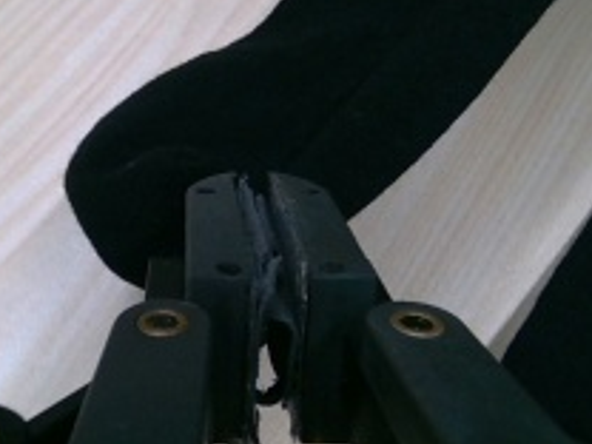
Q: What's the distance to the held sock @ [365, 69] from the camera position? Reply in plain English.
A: The distance between the lens and the held sock @ [365, 69] is 8.1 in.
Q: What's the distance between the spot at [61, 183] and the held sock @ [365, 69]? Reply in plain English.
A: A straight line from the spot at [61, 183] to the held sock @ [365, 69] would be 4.1 in long.
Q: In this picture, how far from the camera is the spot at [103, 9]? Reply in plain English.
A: Judging by eye, the spot at [103, 9] is 8.4 in from the camera.
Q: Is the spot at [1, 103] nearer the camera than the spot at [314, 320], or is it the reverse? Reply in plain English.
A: Between the spot at [1, 103] and the spot at [314, 320], the one closer to the camera is the spot at [314, 320].
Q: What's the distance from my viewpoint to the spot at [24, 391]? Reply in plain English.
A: Relative to the camera, the spot at [24, 391] sits at a depth of 6.4 in.
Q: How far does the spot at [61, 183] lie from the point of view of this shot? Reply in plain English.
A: The spot at [61, 183] sits 7.3 in from the camera.
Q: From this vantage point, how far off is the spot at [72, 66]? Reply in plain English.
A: The range from the camera to the spot at [72, 66] is 8.0 in.
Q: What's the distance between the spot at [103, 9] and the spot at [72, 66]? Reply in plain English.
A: The direct distance between the spot at [103, 9] and the spot at [72, 66] works out to 1.1 in.
